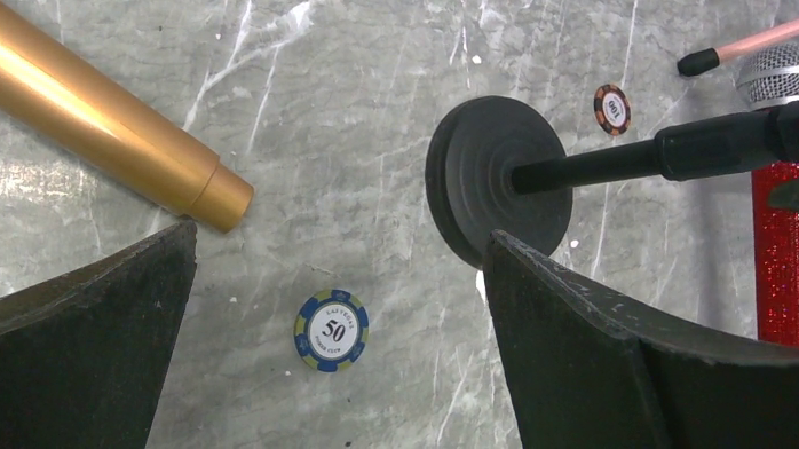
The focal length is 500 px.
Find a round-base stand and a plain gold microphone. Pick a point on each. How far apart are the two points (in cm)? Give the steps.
Round-base stand: pixel (499, 180), depth ≈ 28.9 cm
Plain gold microphone: pixel (47, 71), depth ≈ 17.7 cm
Offset in the image plane ≈ 19.9 cm
Depth offset = 28.9 - 17.7 = 11.2 cm
Straight-line distance = √(offset in the image plane² + depth offset²) = √(19.9² + 11.2²) = 22.8 cm
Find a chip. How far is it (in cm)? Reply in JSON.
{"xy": [331, 330], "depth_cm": 24.5}
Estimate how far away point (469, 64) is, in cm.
31.6
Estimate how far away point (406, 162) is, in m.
0.283
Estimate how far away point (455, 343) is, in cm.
28.2
